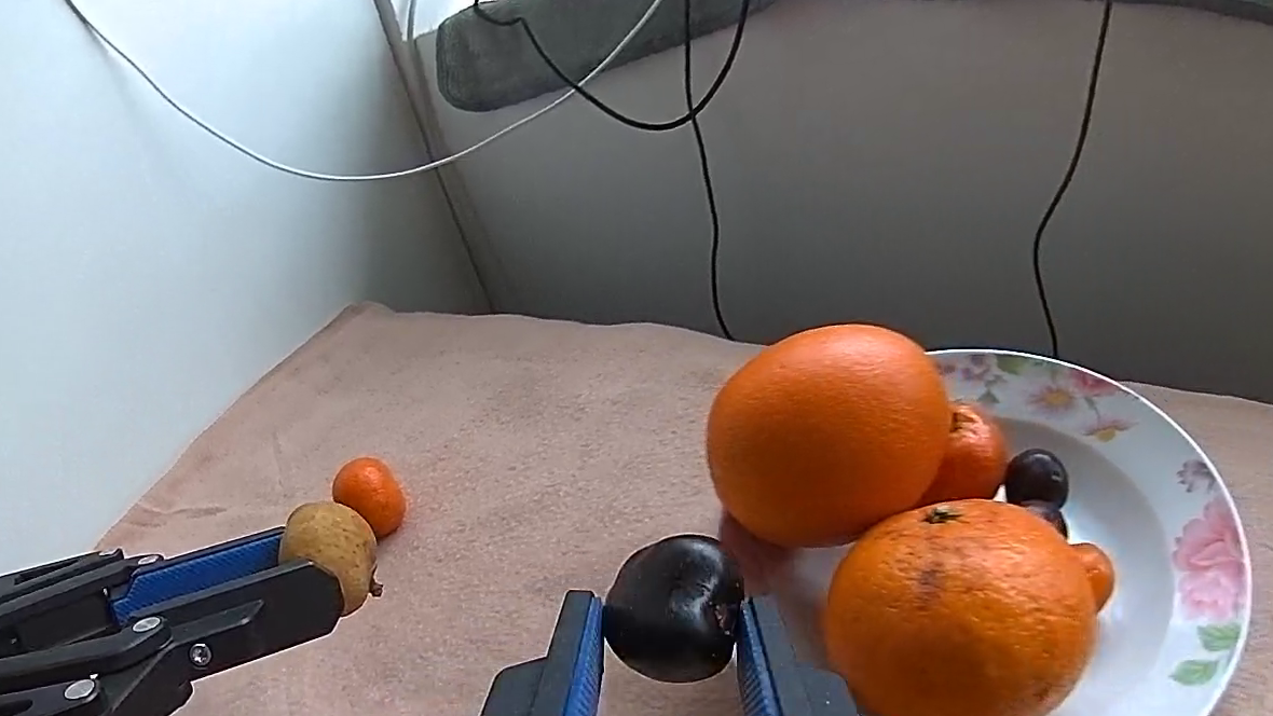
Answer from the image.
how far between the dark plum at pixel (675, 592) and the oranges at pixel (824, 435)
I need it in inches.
3.1 inches
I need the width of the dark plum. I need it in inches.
0.9 inches
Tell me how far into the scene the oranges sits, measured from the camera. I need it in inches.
6.8 inches
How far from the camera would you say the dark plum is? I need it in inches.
4.5 inches
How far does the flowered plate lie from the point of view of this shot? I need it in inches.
6.2 inches
